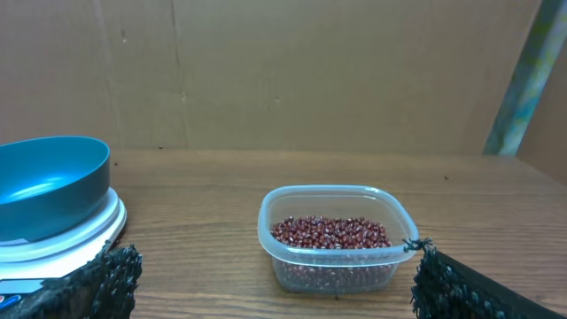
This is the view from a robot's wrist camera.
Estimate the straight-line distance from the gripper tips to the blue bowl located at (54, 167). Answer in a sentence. The distance separating the blue bowl located at (54, 167) from the fingertips is 44 centimetres.
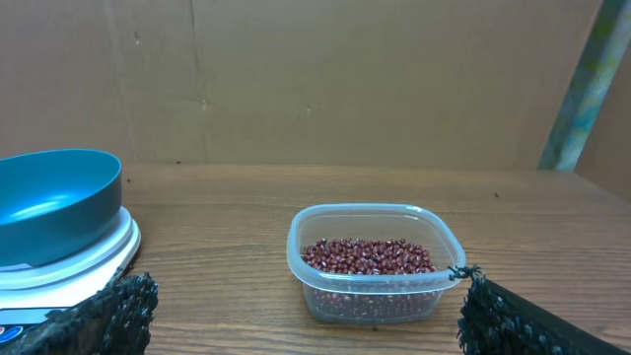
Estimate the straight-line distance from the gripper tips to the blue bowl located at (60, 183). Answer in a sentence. The distance separating the blue bowl located at (60, 183) from the fingertips is 43 centimetres.
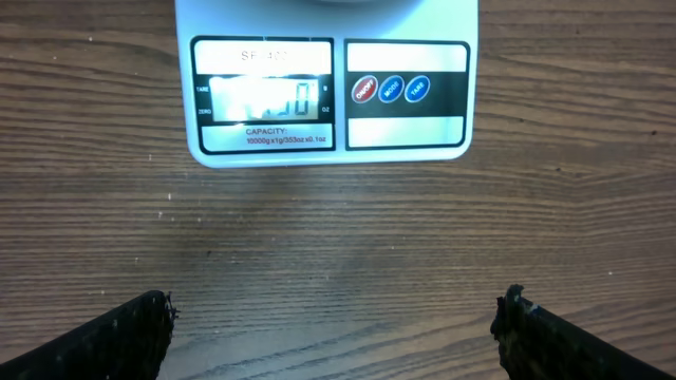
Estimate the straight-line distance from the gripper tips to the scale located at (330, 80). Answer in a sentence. The distance separating the scale located at (330, 80) from the fingertips is 12 centimetres.
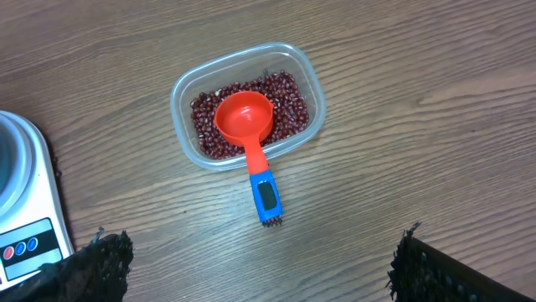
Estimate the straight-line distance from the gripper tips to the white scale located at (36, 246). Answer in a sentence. The distance separating the white scale located at (36, 246) from the fingertips is 36 centimetres.
